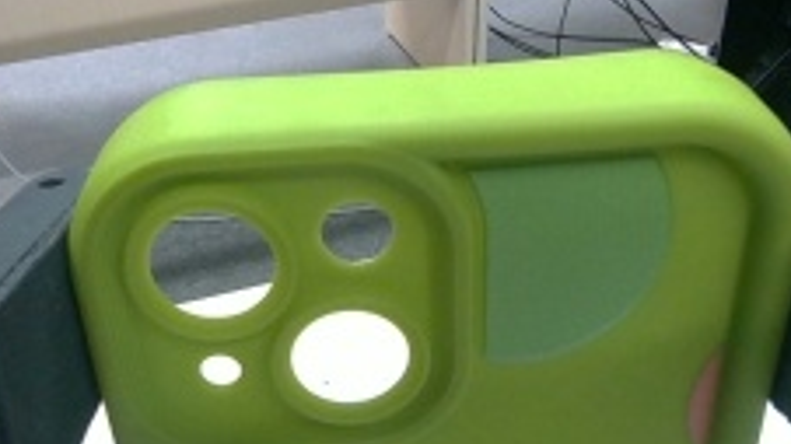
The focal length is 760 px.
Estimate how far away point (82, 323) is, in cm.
8.0
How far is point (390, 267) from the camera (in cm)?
7.4
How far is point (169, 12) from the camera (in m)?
1.541
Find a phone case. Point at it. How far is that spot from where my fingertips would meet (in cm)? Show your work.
Where the fingertips would meet: at (422, 198), depth ≈ 11.4 cm
Phone case: at (467, 396), depth ≈ 7.8 cm
Ahead = object depth - fingertip depth = 7.8 - 11.4 = -3.6 cm
Right of the fingertips ≈ 0.2 cm
Down from the fingertips ≈ 1.8 cm
Straight-line distance = √(ahead² + right² + down²) = √((-3.6)² + 0.2² + 1.8²) = 4.0 cm
